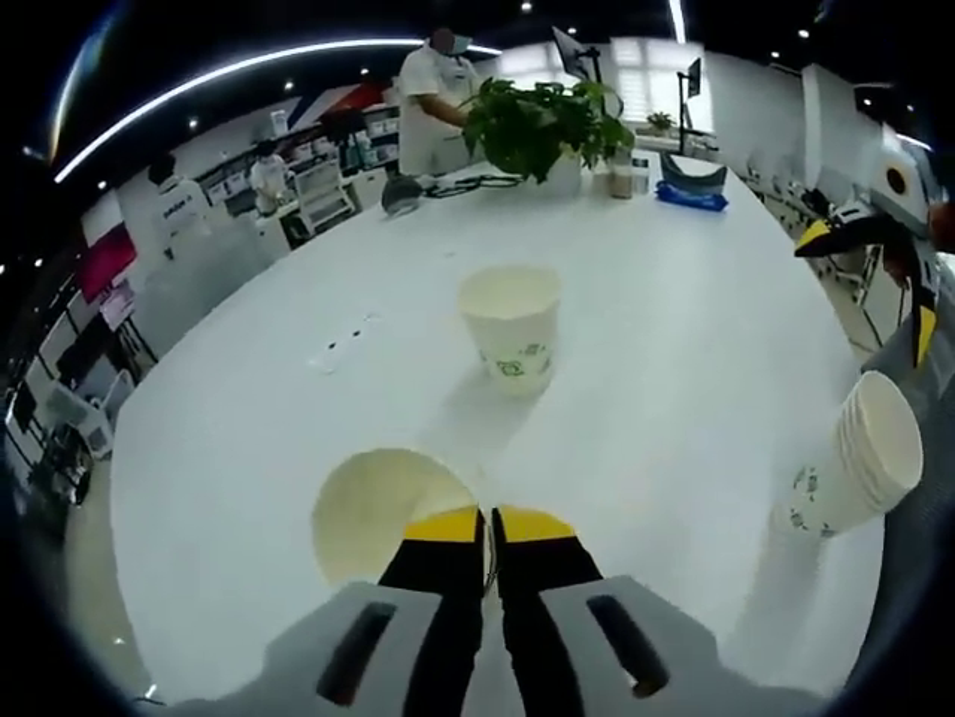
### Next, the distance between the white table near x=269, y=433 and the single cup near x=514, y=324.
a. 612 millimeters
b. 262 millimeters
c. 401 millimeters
b

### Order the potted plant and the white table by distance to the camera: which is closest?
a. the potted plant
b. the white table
b

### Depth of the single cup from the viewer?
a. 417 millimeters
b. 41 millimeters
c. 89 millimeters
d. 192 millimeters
d

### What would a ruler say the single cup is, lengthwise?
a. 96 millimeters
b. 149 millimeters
a

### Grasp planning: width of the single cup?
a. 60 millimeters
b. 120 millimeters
a

